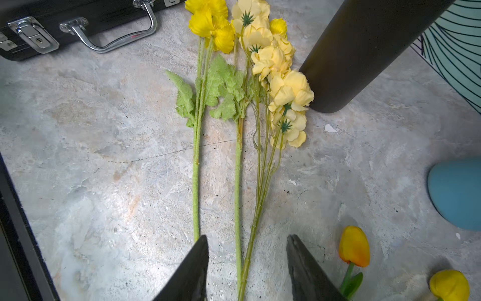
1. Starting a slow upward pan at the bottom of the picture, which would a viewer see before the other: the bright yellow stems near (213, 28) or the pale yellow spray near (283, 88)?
the pale yellow spray
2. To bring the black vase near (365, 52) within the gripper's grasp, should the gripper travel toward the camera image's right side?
yes
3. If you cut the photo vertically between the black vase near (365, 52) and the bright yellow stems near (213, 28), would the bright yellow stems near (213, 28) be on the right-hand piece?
no
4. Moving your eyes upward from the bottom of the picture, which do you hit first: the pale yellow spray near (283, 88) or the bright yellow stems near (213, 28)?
the pale yellow spray
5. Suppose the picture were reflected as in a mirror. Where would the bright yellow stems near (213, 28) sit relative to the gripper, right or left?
right
